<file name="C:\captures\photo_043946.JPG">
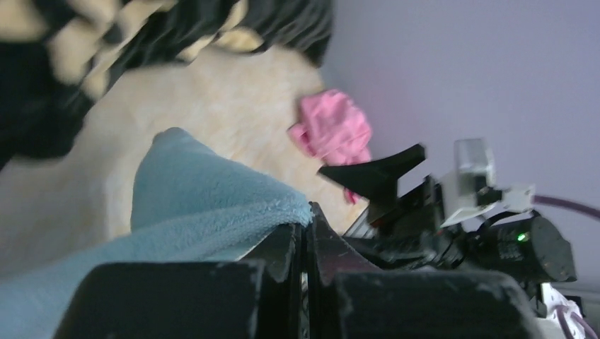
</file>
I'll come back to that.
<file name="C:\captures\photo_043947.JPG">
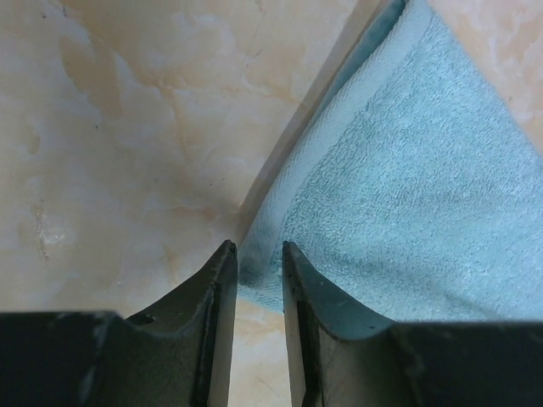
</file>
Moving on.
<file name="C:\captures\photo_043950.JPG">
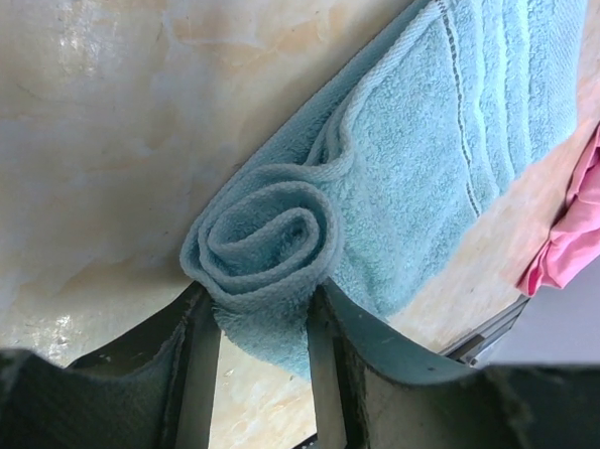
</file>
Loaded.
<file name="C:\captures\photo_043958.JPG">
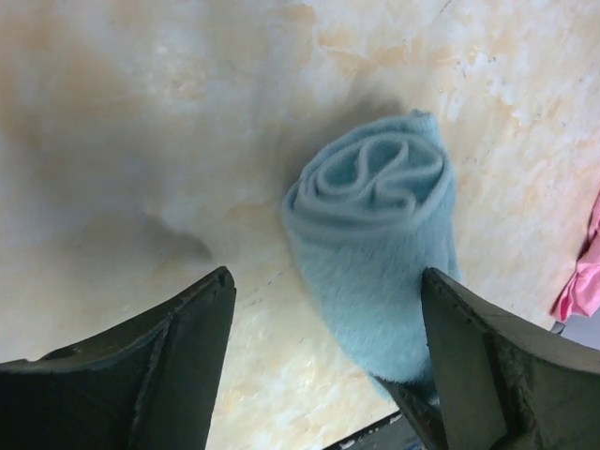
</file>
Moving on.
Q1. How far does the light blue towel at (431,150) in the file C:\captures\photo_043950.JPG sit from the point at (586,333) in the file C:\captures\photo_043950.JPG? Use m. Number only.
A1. 0.658

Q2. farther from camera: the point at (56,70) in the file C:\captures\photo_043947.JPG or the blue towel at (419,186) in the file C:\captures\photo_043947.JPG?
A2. blue towel at (419,186) in the file C:\captures\photo_043947.JPG

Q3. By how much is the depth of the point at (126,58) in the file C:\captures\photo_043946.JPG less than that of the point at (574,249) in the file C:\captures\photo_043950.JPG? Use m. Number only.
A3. 0.252

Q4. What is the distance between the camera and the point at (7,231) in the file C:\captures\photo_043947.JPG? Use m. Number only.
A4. 0.123

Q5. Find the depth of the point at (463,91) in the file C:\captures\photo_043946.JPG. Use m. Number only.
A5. 0.623

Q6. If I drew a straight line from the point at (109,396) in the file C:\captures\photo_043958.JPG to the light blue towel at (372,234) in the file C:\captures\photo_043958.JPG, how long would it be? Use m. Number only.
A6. 0.098

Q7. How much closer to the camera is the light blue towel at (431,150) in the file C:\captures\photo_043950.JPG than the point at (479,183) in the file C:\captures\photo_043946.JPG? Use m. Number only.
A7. 0.056

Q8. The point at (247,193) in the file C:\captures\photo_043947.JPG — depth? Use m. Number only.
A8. 0.158

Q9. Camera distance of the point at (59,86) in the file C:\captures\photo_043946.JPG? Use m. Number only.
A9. 0.262

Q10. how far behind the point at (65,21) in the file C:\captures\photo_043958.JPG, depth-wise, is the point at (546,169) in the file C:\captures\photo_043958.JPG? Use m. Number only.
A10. 0.229

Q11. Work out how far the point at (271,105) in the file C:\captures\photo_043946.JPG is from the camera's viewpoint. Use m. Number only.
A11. 0.583

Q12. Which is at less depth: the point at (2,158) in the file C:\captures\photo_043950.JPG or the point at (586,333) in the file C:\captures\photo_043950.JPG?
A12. point at (2,158) in the file C:\captures\photo_043950.JPG

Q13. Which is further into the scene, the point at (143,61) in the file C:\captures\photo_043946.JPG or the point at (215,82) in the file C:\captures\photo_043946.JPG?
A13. point at (215,82) in the file C:\captures\photo_043946.JPG

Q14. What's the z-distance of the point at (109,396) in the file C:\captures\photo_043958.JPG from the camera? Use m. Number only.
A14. 0.067

